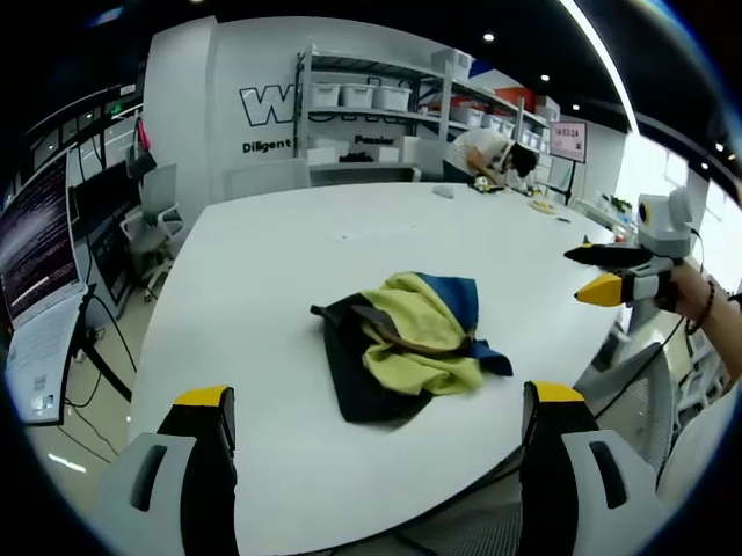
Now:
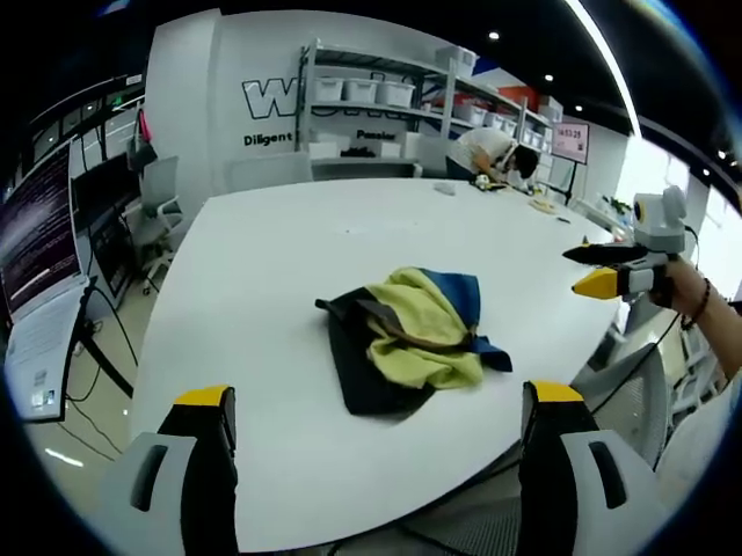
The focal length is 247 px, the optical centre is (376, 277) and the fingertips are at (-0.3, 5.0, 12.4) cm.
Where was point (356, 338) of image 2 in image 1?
[351, 345]
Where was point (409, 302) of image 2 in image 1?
[405, 307]
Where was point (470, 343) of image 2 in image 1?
[468, 347]
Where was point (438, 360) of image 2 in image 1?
[436, 366]
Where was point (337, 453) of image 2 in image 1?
[333, 460]
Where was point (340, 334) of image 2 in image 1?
[335, 340]
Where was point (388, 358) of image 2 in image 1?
[384, 364]
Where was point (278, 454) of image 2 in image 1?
[275, 460]
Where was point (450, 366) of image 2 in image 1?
[448, 372]
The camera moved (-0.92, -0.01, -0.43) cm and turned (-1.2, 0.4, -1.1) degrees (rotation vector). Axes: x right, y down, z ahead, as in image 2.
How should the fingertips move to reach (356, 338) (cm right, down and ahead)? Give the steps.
Same point in image 1: (351, 345)
Lens distortion: small
Corrected for the turn = (351, 345) rotated by (1.2, -0.4, 1.1) degrees = (348, 339)
Disparity in x = 348 − 356 = -8 px, too small to triangulate
Estimated depth ≈ 31.3 cm
Right of the camera ≈ -2.7 cm
Down from the camera ≈ 7.9 cm
From the fingertips = (right, down, depth) − fingertips = (-2.7, 7.9, 31.3) − (-0.3, 5.0, 12.4) = (-2.4, 2.9, 18.9) cm
Is that point where the fingertips would close? no
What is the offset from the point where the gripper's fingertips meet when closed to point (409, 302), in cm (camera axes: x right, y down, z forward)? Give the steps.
Same point in image 1: (405, 307)
Lens distortion: small
Corrected for the turn = (405, 307) rotated by (1.2, -0.4, 1.1) degrees = (403, 302)
Disparity in x = 403 − 409 = -6 px, too small to triangulate
Estimated depth ≈ 36.0 cm
Right of the camera = (x − centre x) × depth ÷ focal length = (409 − 376) × 36.0 ÷ 247 = 4.8 cm
Down from the camera = (y − centre y) × depth ÷ focal length = (302 − 277) × 36.0 ÷ 247 = 3.6 cm
From the fingertips = (right, down, depth) − fingertips = (4.8, 3.6, 36.0) − (-0.3, 5.0, 12.4) = (5.1, -1.4, 23.6) cm
Is that point where the fingertips would close? no
